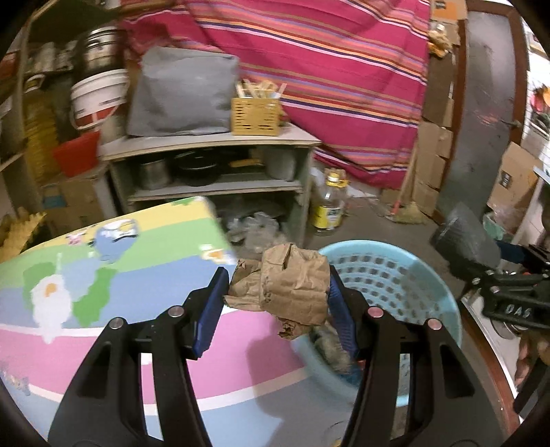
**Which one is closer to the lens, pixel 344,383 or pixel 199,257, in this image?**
Pixel 344,383.

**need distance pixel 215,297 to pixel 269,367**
Roughly 15 centimeters.

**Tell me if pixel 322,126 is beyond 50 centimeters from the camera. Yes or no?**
Yes.

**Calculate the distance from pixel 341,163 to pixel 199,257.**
Roughly 113 centimeters.

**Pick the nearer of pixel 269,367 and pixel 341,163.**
Pixel 269,367.

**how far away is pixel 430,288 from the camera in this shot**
Roughly 26 centimeters.

